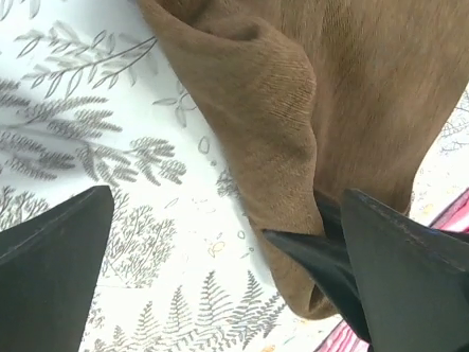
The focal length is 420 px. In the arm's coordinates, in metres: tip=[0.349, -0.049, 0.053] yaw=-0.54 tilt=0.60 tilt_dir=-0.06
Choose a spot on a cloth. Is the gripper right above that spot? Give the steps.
Cloth: at (325, 22)
Going straight down, the gripper lands at: (182, 148)
Gap right in the picture: about 0.067 m
Gap up in the picture: about 0.044 m
Picture right, in the arm's axes = (cos(yaw), sin(yaw)) = (cos(-0.54), sin(-0.54)) = (0.858, -0.514)
Picture up, in the arm's axes = (-sin(yaw), cos(yaw)) = (0.514, 0.858)
Move = gap right * picture right + gap up * picture up = 0.067 * (0.858, -0.514) + 0.044 * (0.514, 0.858) = (0.080, 0.003) m
New position = tip + move = (0.349, -0.049) + (0.080, 0.003) = (0.429, -0.046) m
Length of the move = sqrt(0.080^2 + 0.003^2) = 0.080 m
Lined up (within 0.02 m)? 0.080 >= 0.02, so no
